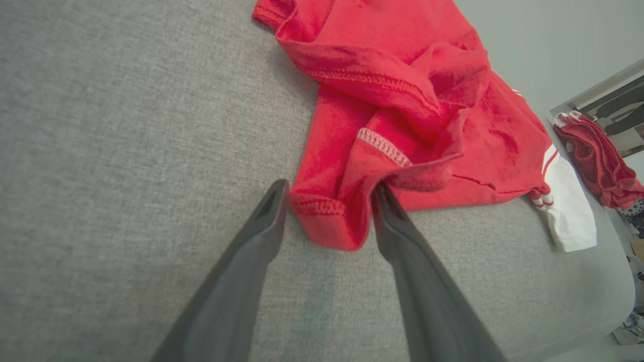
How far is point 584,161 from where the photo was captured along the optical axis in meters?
0.375

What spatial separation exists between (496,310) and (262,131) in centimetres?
20.0

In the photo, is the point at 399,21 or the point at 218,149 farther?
the point at 399,21

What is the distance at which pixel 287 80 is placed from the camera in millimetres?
140

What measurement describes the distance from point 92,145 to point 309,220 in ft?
0.286

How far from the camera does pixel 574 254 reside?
0.260 m

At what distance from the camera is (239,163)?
0.364ft

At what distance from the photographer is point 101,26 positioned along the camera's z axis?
102 millimetres

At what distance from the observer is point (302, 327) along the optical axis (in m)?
0.106

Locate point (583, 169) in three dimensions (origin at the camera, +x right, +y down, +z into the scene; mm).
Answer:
(433, -7, 383)

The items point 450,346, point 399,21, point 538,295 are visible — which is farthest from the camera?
point 538,295

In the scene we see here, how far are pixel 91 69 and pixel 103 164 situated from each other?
0.041 meters

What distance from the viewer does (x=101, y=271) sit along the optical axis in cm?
8.0

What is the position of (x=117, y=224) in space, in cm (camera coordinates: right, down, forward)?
(-7.2, 1.8, 8.5)

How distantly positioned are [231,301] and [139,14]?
0.444 ft

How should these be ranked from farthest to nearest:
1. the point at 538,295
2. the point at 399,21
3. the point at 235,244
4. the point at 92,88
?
the point at 538,295 > the point at 399,21 > the point at 92,88 > the point at 235,244

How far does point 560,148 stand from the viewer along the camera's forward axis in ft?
1.275

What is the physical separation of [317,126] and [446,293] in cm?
9.2

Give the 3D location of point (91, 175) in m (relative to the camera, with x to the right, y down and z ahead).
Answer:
(-0.082, 0.001, 0.085)

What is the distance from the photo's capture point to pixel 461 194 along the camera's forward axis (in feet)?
0.539

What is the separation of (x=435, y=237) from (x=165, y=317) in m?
0.148

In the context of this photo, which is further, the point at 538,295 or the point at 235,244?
the point at 538,295

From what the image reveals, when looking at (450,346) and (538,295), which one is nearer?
(450,346)
